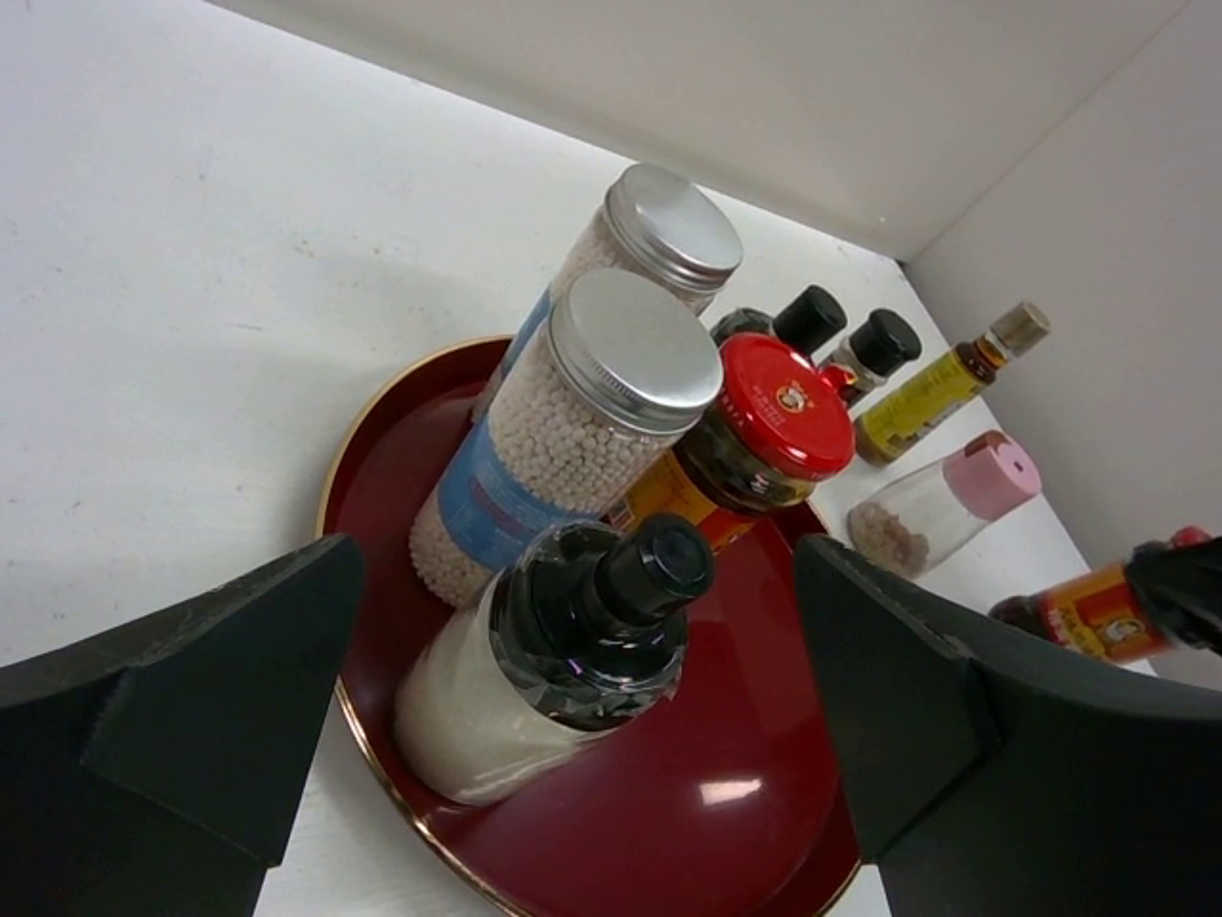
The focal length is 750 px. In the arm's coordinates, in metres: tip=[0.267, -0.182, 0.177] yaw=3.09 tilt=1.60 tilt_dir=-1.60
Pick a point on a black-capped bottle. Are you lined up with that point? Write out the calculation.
Black-capped bottle: pixel (566, 648)
Going straight down, the gripper lands at: (338, 790)
Gap right in the picture ≈ 0.027 m
Gap up in the picture ≈ 0.009 m
Picture right, in the arm's axes = (cos(yaw), sin(yaw)) = (cos(3.09), sin(3.09)) = (-0.999, 0.052)
Picture up, in the arm's axes = (-sin(yaw), cos(yaw)) = (-0.052, -0.999)
Move = gap right · picture right + gap up · picture up = 0.027 · (-0.999, 0.052) + 0.009 · (-0.052, -0.999) = (-0.027, -0.008) m
Goal = tip + move = (0.267, -0.182) + (-0.027, -0.008) = (0.240, -0.190) m
Distance to move = √((-0.027)² + (-0.008)²) = 0.028 m
Lined up (within 0.02 m)? 0.028 ≥ 0.02, so no
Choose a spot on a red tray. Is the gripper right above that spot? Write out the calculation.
Red tray: pixel (707, 812)
Going straight down, the gripper lands at: (338, 790)
Gap right in the picture ≈ 0.155 m
Gap up in the picture ≈ 0.016 m, after correcting for the viewing angle (in raw pixels, the point is below the landing spot)
Picture right, in the arm's axes = (cos(yaw), sin(yaw)) = (cos(3.09), sin(3.09)) = (-0.999, 0.052)
Picture up, in the arm's axes = (-sin(yaw), cos(yaw)) = (-0.052, -0.999)
Move = gap right · picture right + gap up · picture up = 0.155 · (-0.999, 0.052) + 0.016 · (-0.052, -0.999) = (-0.156, -0.008) m
Goal = tip + move = (0.267, -0.182) + (-0.156, -0.008) = (0.111, -0.190) m
Distance to move = √((-0.156)² + (-0.008)²) = 0.156 m
Lined up (within 0.02 m)? 0.156 ≥ 0.02, so no
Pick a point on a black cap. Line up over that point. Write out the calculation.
Black cap: pixel (812, 319)
Going straight down, the gripper lands at: (338, 790)
Gap right in the picture ≈ 0.125 m
Gap up in the picture ≈ 0.181 m
Picture right, in the arm's axes = (cos(yaw), sin(yaw)) = (cos(3.09), sin(3.09)) = (-0.999, 0.052)
Picture up, in the arm's axes = (-sin(yaw), cos(yaw)) = (-0.052, -0.999)
Move = gap right · picture right + gap up · picture up = 0.125 · (-0.999, 0.052) + 0.181 · (-0.052, -0.999) = (-0.134, -0.174) m
Goal = tip + move = (0.267, -0.182) + (-0.134, -0.174) = (0.133, -0.356) m
Distance to move = √((-0.134)² + (-0.174)²) = 0.220 m
Lined up before moving (within 0.02 m)? 0.220 ≥ 0.02, so no
